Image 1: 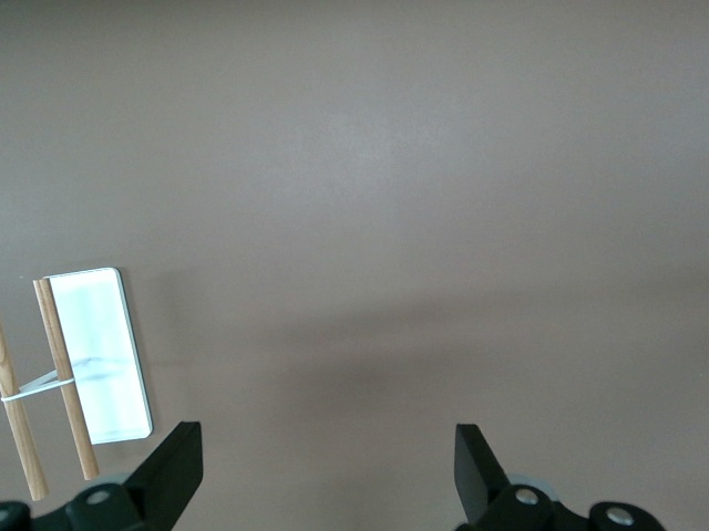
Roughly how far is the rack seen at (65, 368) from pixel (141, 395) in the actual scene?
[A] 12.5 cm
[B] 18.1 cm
[A]
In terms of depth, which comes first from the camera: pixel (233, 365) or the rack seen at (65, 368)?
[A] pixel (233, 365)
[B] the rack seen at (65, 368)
[B]
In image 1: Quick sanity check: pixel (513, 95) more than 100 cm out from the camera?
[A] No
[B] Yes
[A]
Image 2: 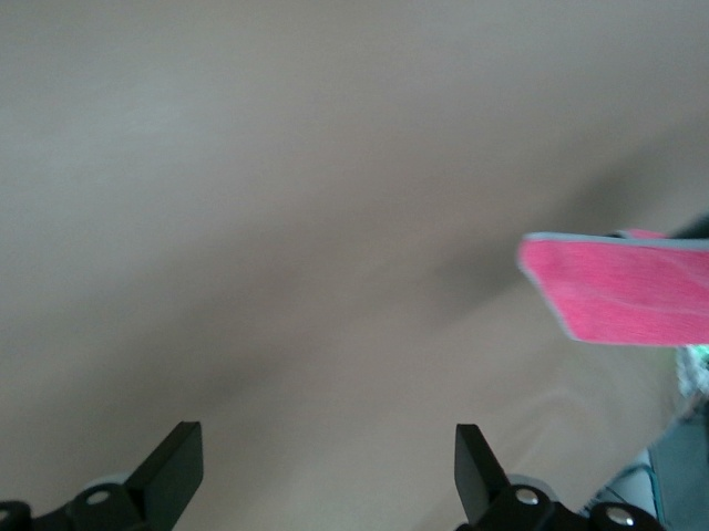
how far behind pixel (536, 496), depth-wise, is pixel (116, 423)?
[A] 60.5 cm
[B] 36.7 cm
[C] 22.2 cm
[B]
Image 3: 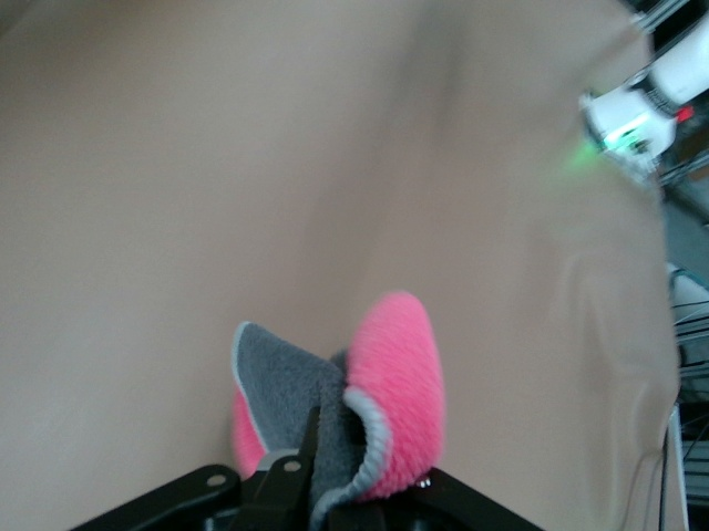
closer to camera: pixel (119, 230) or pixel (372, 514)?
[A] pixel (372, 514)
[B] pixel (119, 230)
[A]
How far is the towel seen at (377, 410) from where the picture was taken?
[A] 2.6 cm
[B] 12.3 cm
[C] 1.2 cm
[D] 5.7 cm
[B]
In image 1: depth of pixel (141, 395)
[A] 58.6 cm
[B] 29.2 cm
[A]
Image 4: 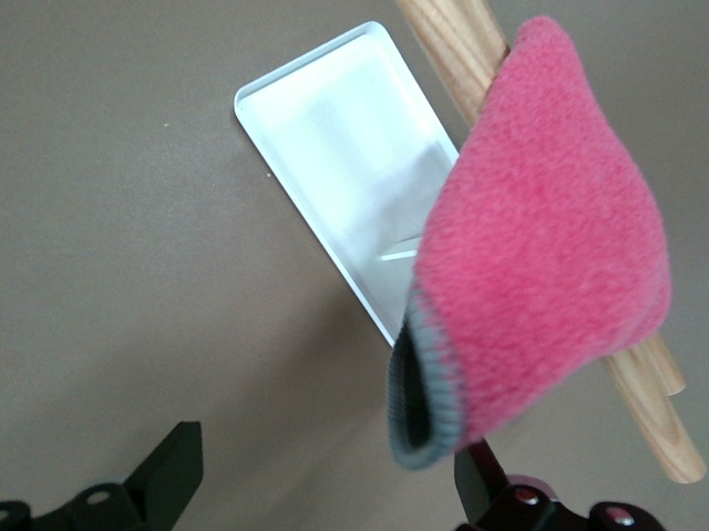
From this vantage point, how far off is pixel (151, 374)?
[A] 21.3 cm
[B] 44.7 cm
[A]
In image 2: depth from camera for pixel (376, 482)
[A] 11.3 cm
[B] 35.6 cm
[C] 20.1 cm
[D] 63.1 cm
[D]
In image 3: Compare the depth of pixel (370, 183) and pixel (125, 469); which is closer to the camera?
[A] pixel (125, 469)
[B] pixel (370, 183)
[A]
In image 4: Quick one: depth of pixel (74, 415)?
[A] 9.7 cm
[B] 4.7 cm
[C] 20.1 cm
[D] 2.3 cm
[C]
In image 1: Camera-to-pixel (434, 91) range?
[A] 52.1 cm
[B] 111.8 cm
[A]
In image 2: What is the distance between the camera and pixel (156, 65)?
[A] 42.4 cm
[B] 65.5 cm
[A]
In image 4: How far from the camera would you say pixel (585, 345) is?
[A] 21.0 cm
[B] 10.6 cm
[B]
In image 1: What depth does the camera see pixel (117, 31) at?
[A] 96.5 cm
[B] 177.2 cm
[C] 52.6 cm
[C]
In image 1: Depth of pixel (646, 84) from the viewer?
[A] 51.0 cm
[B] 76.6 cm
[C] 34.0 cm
[A]
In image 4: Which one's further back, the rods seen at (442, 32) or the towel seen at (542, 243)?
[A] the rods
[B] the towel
[A]
